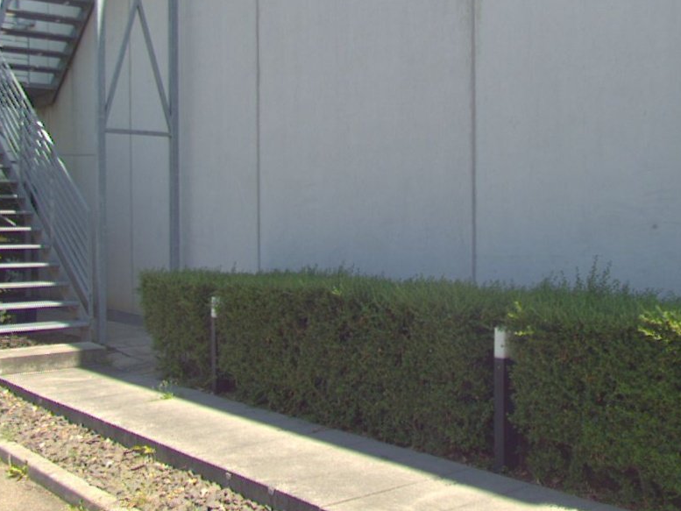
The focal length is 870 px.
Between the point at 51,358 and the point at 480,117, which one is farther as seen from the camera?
the point at 51,358

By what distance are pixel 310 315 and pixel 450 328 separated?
1323 millimetres

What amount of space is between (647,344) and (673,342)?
123 mm

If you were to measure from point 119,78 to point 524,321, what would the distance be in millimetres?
7647

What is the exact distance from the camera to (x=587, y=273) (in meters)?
5.40

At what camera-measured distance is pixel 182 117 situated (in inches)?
376

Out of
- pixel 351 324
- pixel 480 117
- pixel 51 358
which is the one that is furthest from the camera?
pixel 51 358

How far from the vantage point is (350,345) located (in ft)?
17.7

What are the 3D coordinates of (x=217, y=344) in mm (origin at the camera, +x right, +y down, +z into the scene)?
(-916, 650, 6636)

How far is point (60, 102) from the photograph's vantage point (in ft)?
40.8

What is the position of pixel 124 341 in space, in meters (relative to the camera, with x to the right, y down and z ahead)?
(-2.36, 0.91, 9.72)

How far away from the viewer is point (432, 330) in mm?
4711

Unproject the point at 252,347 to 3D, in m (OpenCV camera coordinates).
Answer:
(-0.63, 0.64, 6.33)

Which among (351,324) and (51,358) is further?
(51,358)

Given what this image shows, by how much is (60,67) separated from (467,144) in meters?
8.00

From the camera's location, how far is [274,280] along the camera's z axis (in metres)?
7.11

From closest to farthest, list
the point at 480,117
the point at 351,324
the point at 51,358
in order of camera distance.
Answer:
1. the point at 351,324
2. the point at 480,117
3. the point at 51,358

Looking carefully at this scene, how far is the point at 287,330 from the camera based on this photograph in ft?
19.2

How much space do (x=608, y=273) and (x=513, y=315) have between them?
3.41 feet

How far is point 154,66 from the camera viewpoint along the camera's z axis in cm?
1009

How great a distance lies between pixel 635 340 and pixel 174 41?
22.6ft

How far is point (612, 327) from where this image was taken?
3.90m
